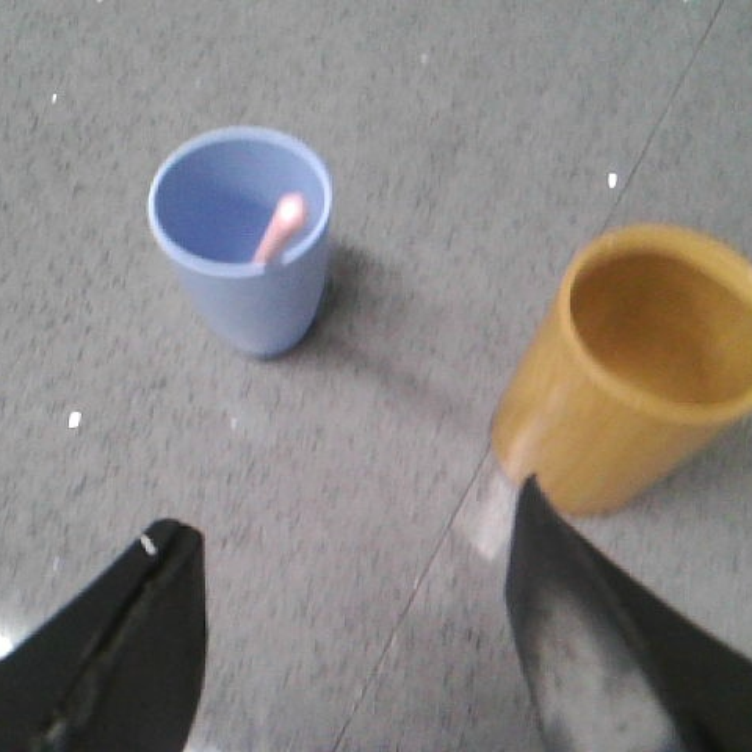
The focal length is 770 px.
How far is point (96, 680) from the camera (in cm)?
7.4
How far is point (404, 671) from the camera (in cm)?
34.5
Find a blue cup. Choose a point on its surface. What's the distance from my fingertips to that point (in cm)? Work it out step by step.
Where the fingertips would meet: pixel (356, 569), depth ≈ 11.7 cm
Blue cup: pixel (218, 188), depth ≈ 36.4 cm
Forward = object depth - fingertip depth = 36.4 - 11.7 = 24.7 cm
Right of the fingertips ≈ -5.9 cm
Down from the fingertips ≈ -11.2 cm
Distance = √(forward² + right² + down²) = √(24.7² + (-5.9)² + (-11.2)²) = 27.8 cm
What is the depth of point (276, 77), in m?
0.51
